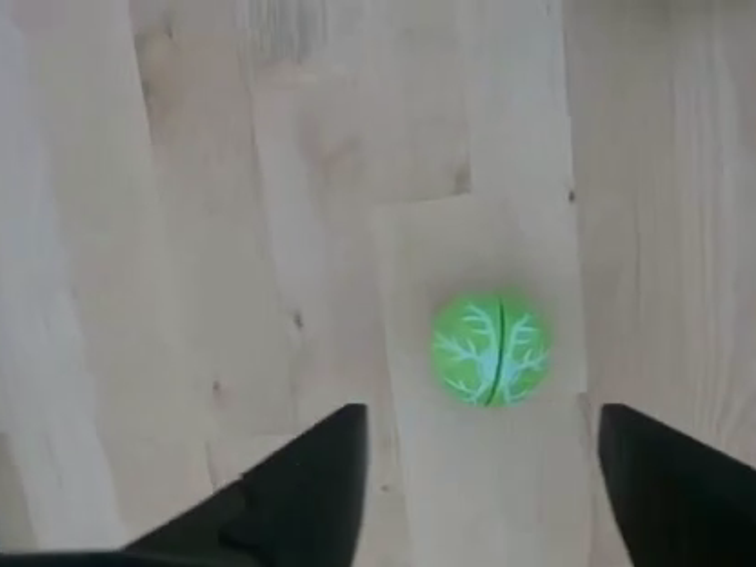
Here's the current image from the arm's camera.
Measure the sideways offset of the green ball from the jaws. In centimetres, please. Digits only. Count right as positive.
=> 1.3
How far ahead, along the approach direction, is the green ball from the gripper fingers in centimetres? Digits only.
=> 12.5
